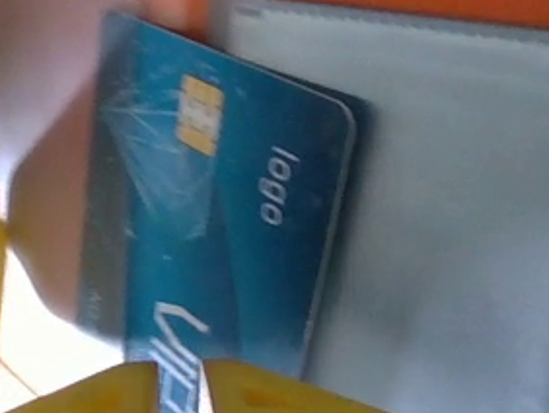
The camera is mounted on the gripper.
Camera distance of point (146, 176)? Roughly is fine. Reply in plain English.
Around 0.14 m.
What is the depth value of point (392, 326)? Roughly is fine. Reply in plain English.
The depth is 0.12 m.
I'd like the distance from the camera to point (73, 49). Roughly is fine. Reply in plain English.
Roughly 0.14 m from the viewpoint.
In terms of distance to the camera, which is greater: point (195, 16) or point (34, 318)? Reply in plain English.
I'd go with point (34, 318).
